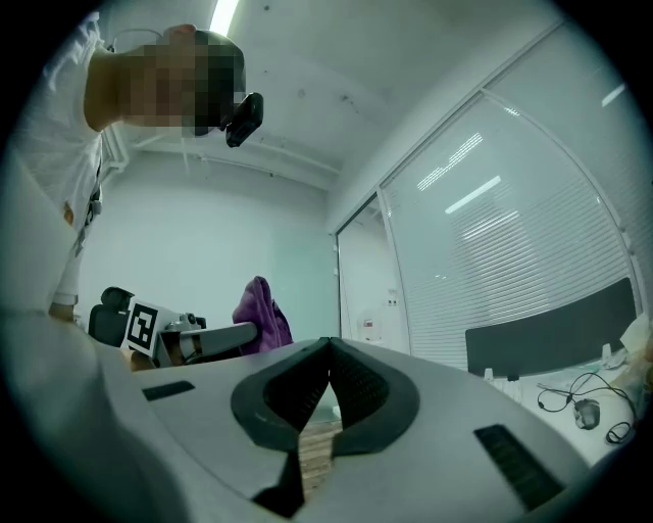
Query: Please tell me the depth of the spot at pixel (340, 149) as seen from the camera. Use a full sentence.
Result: The spot at pixel (340, 149) is at a depth of 2.15m.
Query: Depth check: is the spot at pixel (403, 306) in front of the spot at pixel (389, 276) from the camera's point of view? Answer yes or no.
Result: yes
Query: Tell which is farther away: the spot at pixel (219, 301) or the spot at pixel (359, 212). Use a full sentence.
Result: Of the pair the spot at pixel (219, 301) and the spot at pixel (359, 212), the one farther out is the spot at pixel (359, 212).
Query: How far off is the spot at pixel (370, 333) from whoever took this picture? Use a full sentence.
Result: Relative to the camera, the spot at pixel (370, 333) sits at a depth of 1.99m.
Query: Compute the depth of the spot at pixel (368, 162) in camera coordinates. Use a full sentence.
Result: The spot at pixel (368, 162) lies at roughly 1.65m from the camera.
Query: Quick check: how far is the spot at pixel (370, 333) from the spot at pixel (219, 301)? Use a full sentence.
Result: Taking depth into account, the spot at pixel (370, 333) and the spot at pixel (219, 301) are 1.90m apart.
